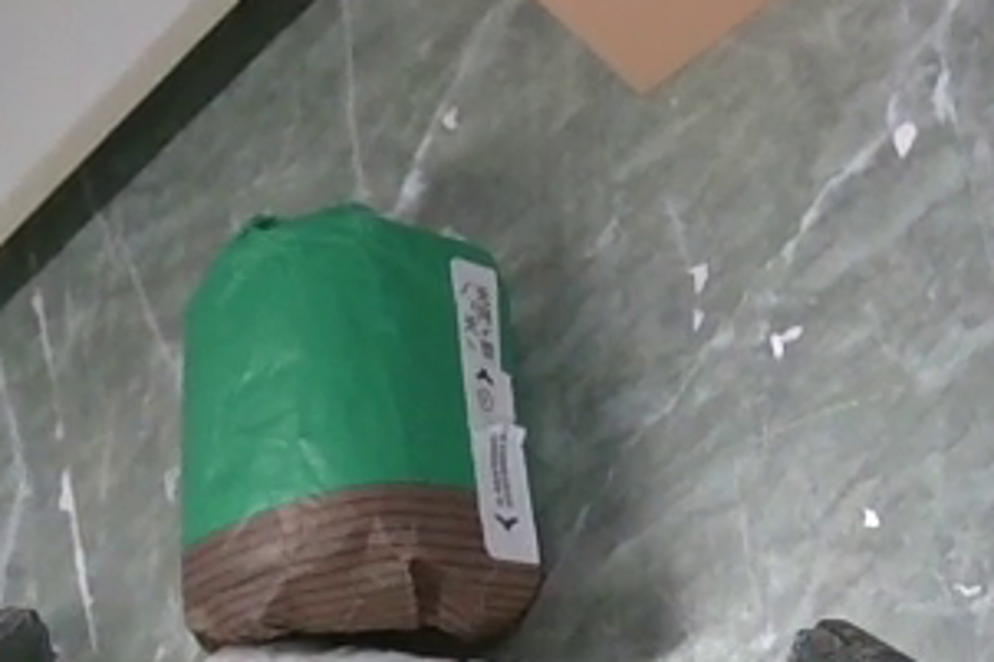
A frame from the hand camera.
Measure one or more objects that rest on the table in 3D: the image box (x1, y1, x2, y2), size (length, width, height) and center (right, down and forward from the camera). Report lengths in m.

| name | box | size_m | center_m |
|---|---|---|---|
| green brown bag | [181, 204, 543, 646] | [0.134, 0.098, 0.103] | [-0.033, 0.041, 0.432] |

